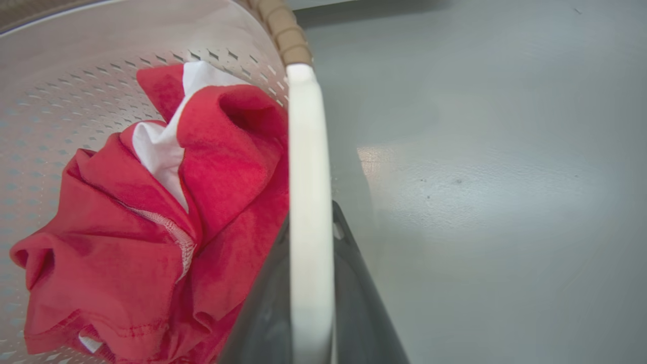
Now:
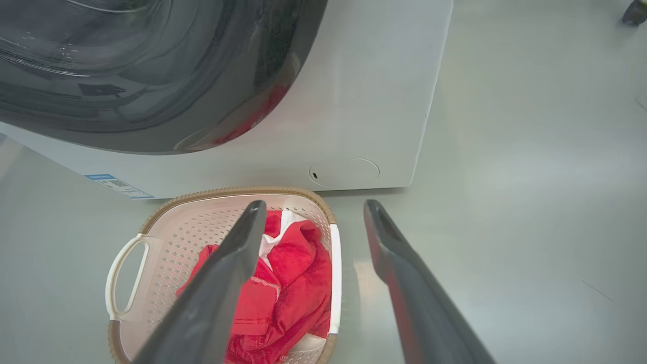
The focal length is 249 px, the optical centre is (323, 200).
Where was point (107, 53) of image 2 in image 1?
out of view
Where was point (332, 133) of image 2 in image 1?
out of view
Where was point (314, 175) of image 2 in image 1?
out of view
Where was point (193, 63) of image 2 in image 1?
out of view
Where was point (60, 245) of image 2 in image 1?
out of view
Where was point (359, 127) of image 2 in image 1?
out of view
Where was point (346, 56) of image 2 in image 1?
out of view
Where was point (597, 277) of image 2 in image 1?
out of view
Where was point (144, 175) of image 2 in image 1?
out of view
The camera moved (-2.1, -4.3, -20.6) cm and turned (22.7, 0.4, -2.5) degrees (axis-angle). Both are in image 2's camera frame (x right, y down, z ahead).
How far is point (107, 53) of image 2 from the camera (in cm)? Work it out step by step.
In image 1: out of view, so can't triangulate
Depth by eye: about 23.3 cm
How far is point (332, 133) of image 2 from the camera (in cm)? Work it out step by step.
In image 1: out of view, so can't triangulate
Depth by eye: about 32.7 cm
